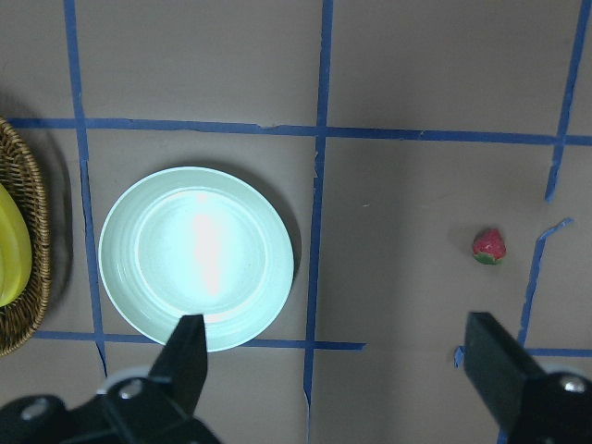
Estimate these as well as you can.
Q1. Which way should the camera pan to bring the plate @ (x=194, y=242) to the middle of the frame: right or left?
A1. left

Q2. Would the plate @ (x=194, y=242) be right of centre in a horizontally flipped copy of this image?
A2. yes

